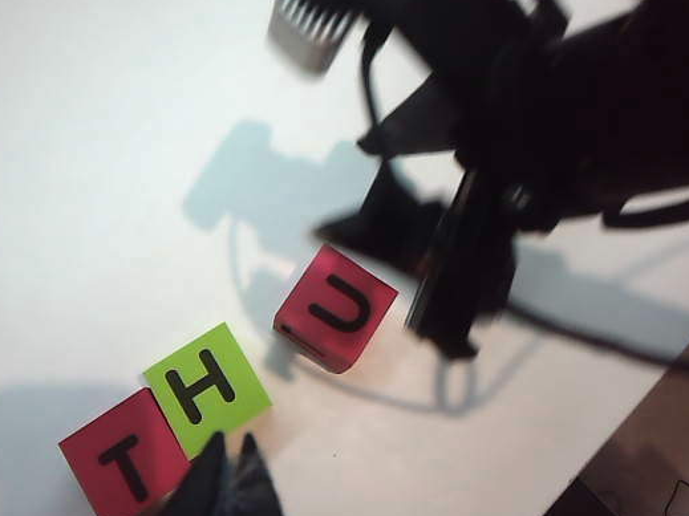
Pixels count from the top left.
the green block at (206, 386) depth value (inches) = 12.6
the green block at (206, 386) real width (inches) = 2.0
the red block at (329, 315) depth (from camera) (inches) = 12.9
